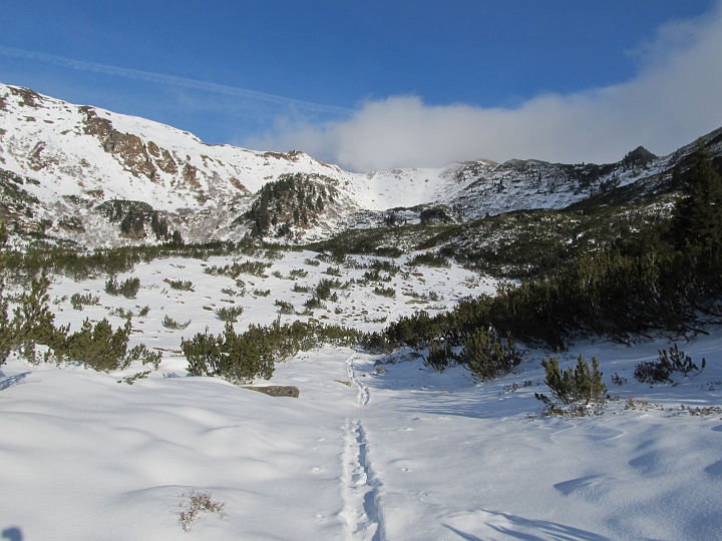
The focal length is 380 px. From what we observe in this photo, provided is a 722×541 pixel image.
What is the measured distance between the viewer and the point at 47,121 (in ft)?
186

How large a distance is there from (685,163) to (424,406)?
58089 mm

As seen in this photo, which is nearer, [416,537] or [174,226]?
[416,537]

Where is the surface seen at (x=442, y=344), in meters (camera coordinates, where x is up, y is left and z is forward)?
(-1.80, -1.99, 9.22)

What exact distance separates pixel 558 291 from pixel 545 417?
4505mm

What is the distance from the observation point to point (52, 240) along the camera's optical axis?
31141mm

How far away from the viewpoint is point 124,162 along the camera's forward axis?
57.9 m

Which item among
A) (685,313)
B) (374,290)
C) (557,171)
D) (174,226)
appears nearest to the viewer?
(685,313)

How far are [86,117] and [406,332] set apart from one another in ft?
244

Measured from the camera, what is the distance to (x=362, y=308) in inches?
609

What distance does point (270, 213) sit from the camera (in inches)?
2226

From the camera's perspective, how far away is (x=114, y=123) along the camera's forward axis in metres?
64.5

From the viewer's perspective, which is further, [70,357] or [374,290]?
[374,290]

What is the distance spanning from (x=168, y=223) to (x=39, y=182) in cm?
1425

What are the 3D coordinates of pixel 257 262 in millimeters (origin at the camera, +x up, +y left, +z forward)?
(350, 4833, 17609)

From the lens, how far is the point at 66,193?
149 ft

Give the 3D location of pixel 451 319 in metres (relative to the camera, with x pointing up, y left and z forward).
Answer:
(-1.29, -2.40, 10.02)

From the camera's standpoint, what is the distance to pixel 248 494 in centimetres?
228

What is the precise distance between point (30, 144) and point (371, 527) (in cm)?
6673

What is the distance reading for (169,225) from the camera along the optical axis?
50875 mm

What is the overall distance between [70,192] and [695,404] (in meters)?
58.3

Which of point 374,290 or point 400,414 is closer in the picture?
point 400,414

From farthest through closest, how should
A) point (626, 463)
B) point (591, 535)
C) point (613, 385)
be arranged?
1. point (613, 385)
2. point (626, 463)
3. point (591, 535)
